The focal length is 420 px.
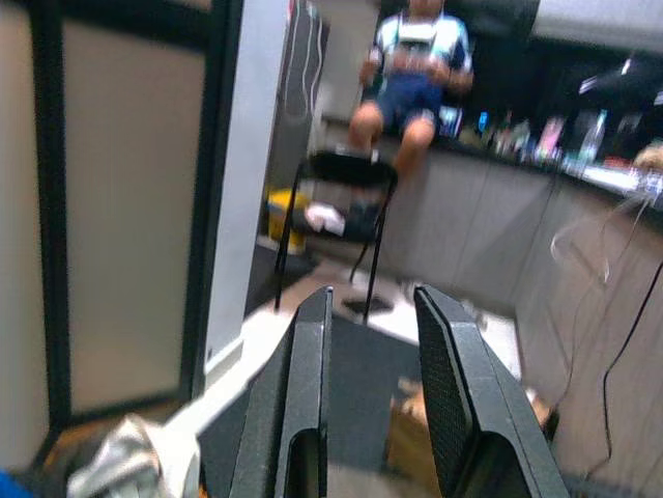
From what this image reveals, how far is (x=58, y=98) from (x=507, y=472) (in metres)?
0.855

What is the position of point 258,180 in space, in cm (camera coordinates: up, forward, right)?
(17.1, 112.1, -19.7)

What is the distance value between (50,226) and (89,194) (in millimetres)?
88

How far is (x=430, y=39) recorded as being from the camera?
69.35 inches

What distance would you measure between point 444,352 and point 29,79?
32.45 inches

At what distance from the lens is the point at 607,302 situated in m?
1.048

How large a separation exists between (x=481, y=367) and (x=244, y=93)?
3.225ft

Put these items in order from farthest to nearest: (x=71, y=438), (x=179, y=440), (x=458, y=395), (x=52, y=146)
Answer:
(x=71, y=438)
(x=52, y=146)
(x=179, y=440)
(x=458, y=395)

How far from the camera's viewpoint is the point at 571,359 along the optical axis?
1.136 metres

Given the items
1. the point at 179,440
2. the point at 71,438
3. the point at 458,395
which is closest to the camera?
the point at 458,395

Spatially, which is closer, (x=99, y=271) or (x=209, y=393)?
(x=99, y=271)

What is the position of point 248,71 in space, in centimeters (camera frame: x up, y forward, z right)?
(39.1, 94.5, -19.1)

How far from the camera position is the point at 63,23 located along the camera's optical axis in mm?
679

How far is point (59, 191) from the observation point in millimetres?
753

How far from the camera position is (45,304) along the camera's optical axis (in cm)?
80.4

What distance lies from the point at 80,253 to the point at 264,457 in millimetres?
890

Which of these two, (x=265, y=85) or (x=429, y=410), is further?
(x=265, y=85)

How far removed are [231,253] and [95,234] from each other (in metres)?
0.343

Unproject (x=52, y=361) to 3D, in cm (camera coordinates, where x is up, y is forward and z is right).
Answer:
(-23.8, 84.3, -56.7)

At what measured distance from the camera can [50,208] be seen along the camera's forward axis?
2.467 ft

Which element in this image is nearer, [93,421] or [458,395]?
[458,395]

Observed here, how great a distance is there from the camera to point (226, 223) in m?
1.035

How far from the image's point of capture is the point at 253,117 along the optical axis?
101.6 cm
